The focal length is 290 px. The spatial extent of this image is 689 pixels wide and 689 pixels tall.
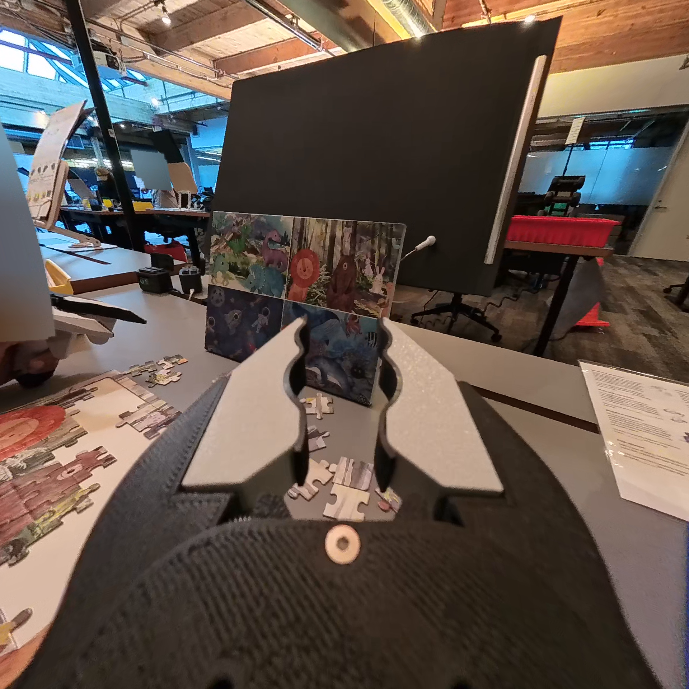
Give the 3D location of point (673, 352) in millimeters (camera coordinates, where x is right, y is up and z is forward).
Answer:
(2365, -58, 2079)

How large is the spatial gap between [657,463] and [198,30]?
272.21 inches

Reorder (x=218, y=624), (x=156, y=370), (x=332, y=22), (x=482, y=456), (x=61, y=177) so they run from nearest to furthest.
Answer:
(x=218, y=624)
(x=482, y=456)
(x=156, y=370)
(x=61, y=177)
(x=332, y=22)

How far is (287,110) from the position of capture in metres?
0.427

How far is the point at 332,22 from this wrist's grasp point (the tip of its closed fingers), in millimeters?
4568

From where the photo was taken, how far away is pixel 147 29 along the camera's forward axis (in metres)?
4.659

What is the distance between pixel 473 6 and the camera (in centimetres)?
377.5

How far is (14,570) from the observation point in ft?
0.657

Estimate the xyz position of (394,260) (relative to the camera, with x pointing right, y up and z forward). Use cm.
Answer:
(5.7, 9.6, 33.0)

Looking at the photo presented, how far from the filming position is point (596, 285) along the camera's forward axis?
1649 mm

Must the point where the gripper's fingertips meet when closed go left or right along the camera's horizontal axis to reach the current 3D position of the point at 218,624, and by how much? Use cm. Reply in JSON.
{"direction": "left", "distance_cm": 1.8}

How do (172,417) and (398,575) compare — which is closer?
(398,575)

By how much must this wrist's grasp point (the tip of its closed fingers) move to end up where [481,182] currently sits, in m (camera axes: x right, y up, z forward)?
(0.152, 0.166, 0.168)

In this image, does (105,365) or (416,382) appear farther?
(105,365)

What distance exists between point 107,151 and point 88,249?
615mm

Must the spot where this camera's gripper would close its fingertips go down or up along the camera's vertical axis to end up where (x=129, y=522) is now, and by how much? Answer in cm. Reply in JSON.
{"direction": "down", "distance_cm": 4.9}

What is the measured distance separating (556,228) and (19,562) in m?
1.733

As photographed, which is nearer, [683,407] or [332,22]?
[683,407]

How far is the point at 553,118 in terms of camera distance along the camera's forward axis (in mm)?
4883

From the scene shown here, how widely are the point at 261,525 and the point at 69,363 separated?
558mm

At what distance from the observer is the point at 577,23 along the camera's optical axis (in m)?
3.896

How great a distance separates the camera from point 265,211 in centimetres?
44.8

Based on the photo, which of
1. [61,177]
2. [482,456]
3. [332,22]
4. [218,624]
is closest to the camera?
[218,624]

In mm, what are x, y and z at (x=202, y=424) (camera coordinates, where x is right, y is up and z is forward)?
(-38, -21, 77)

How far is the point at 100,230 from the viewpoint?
3703mm

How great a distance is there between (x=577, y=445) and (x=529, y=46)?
430 millimetres

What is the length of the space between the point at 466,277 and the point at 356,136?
236 millimetres
